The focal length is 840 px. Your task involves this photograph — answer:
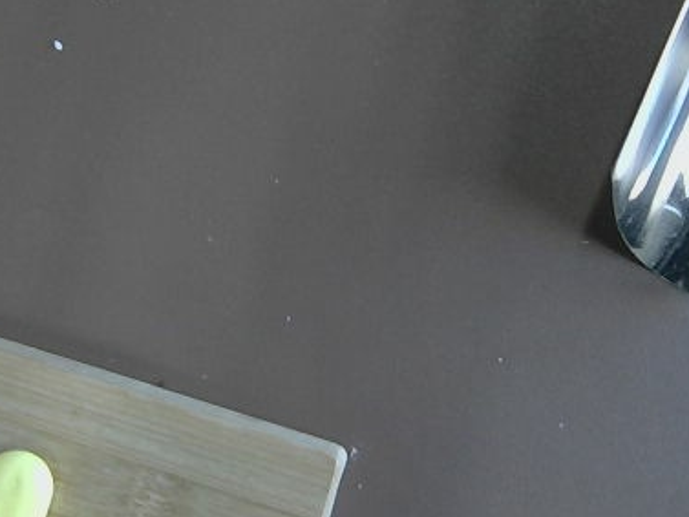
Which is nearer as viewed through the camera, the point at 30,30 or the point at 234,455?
the point at 234,455

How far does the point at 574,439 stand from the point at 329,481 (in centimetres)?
7.6

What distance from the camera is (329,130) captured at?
0.886 ft

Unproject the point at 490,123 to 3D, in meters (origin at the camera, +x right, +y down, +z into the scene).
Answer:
(0.046, -0.043, 0.264)

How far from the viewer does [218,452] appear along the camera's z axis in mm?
256

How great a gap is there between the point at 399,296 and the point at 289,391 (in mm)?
46

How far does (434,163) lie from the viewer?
266mm

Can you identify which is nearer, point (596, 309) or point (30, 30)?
point (596, 309)

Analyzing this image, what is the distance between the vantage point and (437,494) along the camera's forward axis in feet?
0.865

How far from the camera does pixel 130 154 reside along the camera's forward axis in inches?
10.92

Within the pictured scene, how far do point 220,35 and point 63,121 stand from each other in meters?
0.060

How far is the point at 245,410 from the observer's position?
27.1 centimetres

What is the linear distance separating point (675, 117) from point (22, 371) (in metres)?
0.207

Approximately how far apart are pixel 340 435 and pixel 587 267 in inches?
3.65

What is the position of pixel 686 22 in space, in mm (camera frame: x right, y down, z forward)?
(94, -65, 228)

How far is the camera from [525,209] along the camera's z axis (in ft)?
0.860

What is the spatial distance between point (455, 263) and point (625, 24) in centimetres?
9.2

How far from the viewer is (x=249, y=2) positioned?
27.4 cm

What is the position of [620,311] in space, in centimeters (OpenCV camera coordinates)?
(8.4, 1.6, 25.8)

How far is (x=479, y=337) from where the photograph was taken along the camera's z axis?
0.263 meters

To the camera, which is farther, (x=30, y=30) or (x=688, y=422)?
(x=30, y=30)
